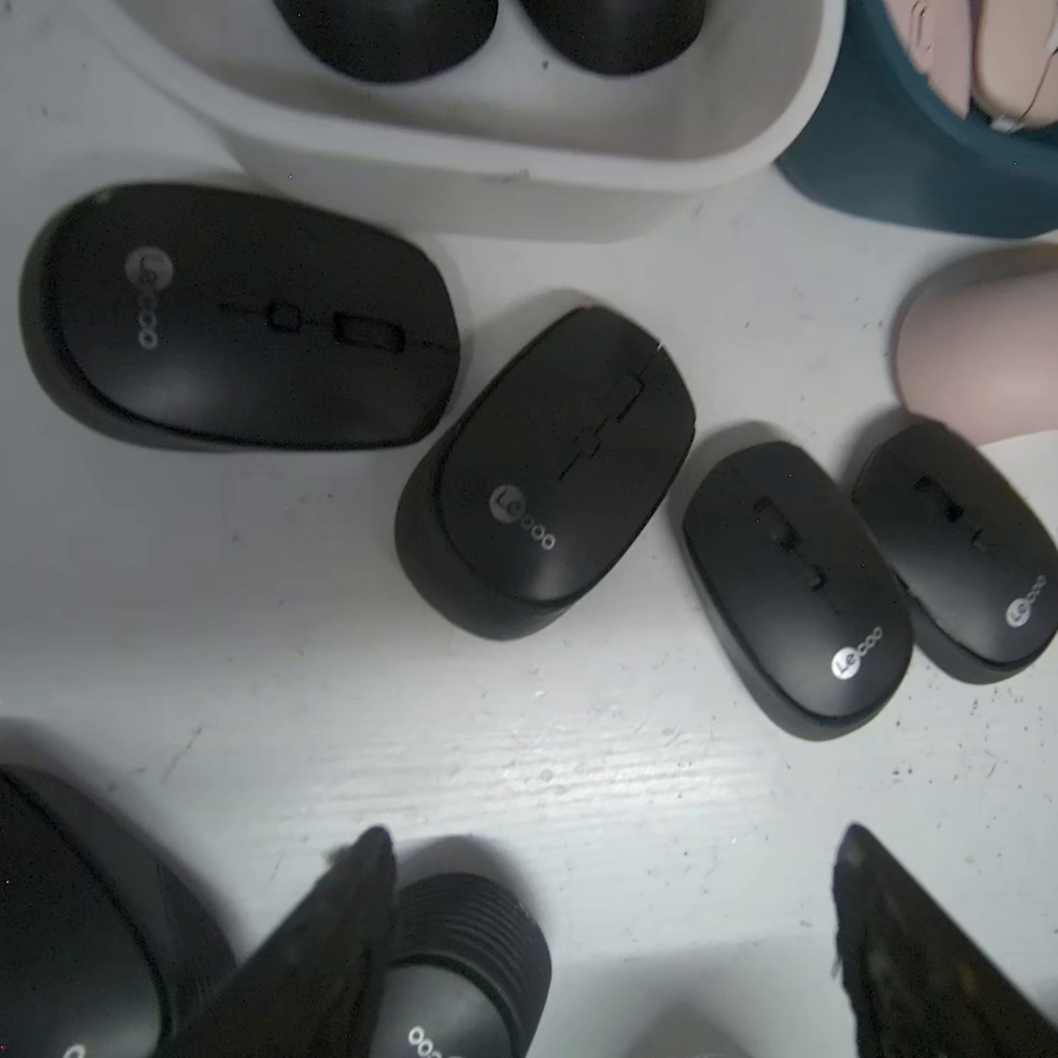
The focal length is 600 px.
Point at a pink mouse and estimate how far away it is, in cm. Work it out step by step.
Pixel: (1023, 354)
Endpoints: (1008, 279), (1037, 431)
Size in the image = √((1037 - 1008)² + (431 - 279)²) = 155 px
Actual size ≈ 5.1 cm
Distance = focal length · actual size / size in the image = 600 · 5.1 / 155 = 19.7 cm
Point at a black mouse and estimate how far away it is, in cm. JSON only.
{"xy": [229, 317], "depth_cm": 13.5}
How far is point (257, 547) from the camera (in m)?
0.165
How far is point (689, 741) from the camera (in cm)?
20.4
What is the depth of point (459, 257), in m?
0.179
